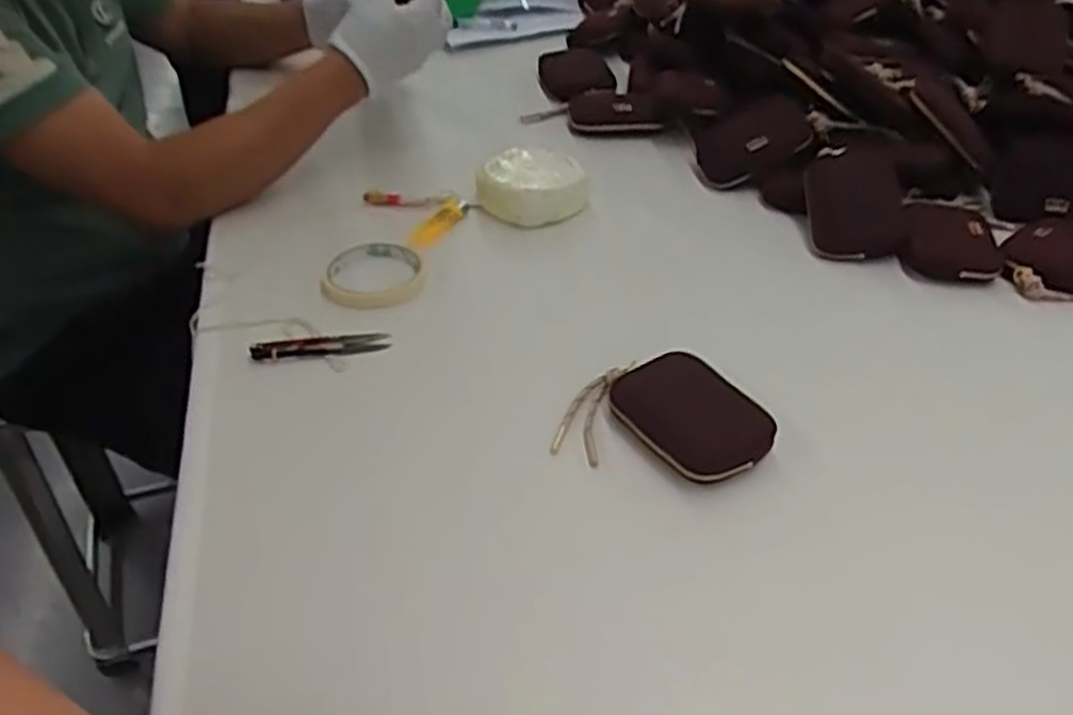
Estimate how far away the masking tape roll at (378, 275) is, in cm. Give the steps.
Endpoints: (321, 277), (424, 277)
Physical size ≈ 8.9 cm
Apparent size = 424 − 321 = 103 px
Focal length ≈ 810 px
Depth = focal length × physical size ÷ apparent size = 810 × 8.9 ÷ 103 = 70.0 cm
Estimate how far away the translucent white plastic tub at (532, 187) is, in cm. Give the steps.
Endpoints: (475, 187), (589, 187)
Physical size ≈ 11.5 cm
Apparent size = 589 − 475 = 114 px
Depth = focal length × physical size ÷ apparent size = 810 × 11.5 ÷ 114 = 81.7 cm
